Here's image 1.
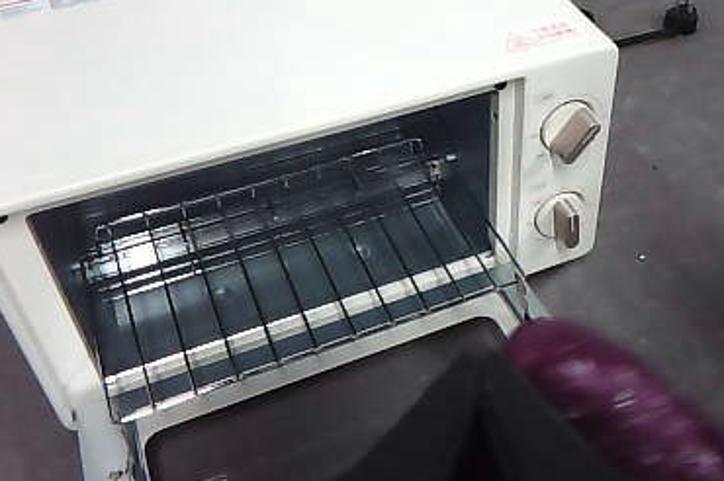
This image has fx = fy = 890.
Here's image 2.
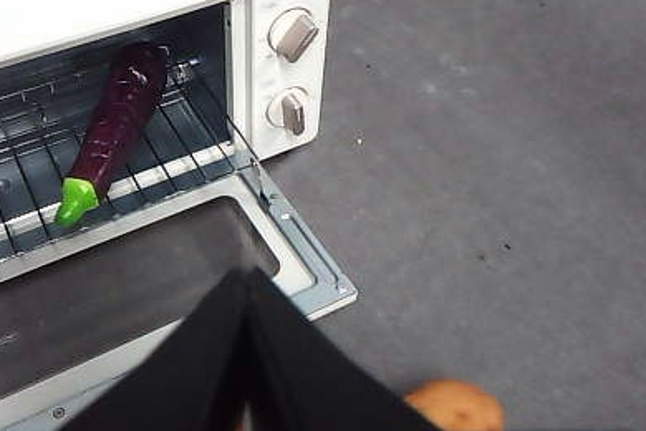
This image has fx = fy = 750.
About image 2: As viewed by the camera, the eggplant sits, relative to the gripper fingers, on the left.
